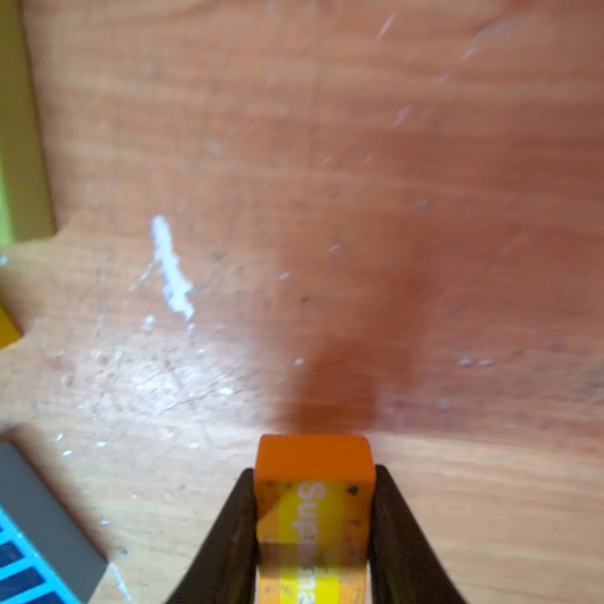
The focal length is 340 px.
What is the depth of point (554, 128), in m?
0.091
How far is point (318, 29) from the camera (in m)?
0.087
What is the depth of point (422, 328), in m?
0.105
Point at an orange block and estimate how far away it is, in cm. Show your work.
Pixel: (313, 471)
Opposite edges: (258, 519), (369, 519)
Span in pixels = 369 - 258 = 111 px
Actual span: about 2.6 cm
Depth = focal length * actual span / span in pixels = 340 * 2.6 / 111 = 8.0 cm
